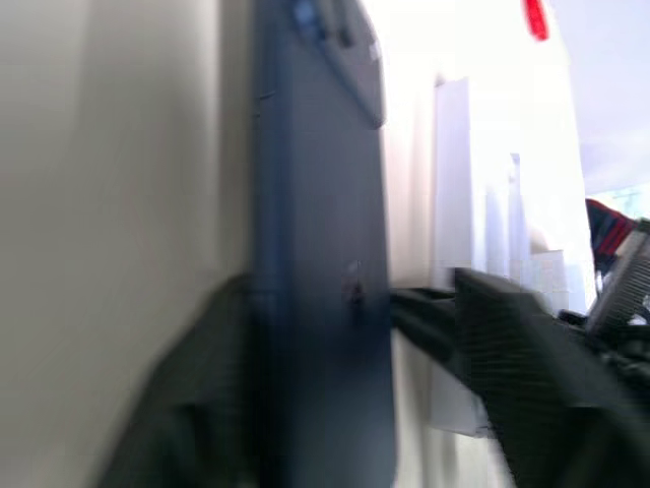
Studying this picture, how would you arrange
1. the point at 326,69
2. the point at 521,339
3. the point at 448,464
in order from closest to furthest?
the point at 521,339 < the point at 326,69 < the point at 448,464

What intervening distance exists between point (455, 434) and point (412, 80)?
0.181 meters

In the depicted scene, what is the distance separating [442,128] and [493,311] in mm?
162

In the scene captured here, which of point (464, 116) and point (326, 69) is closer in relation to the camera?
point (326, 69)

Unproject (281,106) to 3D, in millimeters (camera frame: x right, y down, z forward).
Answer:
(-10, -33, 95)

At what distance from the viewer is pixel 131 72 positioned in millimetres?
84

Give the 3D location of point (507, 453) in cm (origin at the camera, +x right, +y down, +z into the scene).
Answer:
(3.4, 3.9, 7.3)

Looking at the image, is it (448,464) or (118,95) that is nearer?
(118,95)

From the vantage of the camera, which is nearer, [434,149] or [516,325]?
[516,325]

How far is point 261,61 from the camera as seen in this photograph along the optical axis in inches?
3.87

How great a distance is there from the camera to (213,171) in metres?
0.092

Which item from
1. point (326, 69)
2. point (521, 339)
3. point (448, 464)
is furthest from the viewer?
point (448, 464)

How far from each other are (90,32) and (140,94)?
0.014 metres

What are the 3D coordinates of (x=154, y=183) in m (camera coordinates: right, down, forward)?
(-0.035, -0.013, 0.083)

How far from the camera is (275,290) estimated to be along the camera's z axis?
86 millimetres

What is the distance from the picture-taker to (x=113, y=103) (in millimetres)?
80

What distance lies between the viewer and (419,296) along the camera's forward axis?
156mm

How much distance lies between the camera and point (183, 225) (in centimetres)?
8.4

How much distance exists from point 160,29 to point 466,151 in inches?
6.26

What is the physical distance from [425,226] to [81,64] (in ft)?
0.536

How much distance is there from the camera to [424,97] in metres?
0.214

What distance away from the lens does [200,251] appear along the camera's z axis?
0.085m
